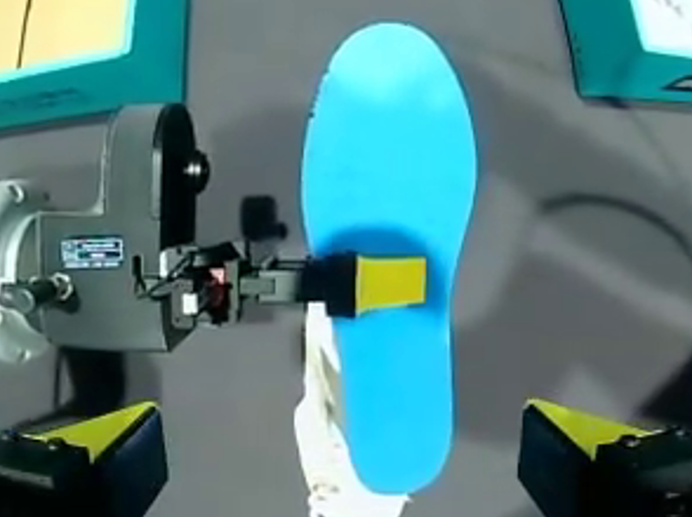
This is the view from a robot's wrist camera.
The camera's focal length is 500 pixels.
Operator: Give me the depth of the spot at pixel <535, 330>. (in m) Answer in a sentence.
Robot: Relative to the camera, the spot at pixel <535, 330> sits at a depth of 0.469 metres.
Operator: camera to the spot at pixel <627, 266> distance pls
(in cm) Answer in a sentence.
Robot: The distance from the camera to the spot at pixel <627, 266> is 46.5 centimetres.
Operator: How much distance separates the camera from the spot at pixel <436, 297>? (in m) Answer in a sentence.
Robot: Seen from the camera, the spot at pixel <436, 297> lies at a depth of 0.244 metres.
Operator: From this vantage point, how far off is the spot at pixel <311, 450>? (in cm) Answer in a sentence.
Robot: From where the picture was taken, the spot at pixel <311, 450> is about 43.3 centimetres away.
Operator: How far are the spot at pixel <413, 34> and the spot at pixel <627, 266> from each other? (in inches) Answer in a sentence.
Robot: Between the spot at pixel <413, 34> and the spot at pixel <627, 266>, the distance is 14.2 inches.
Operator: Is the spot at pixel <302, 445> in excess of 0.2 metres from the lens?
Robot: yes
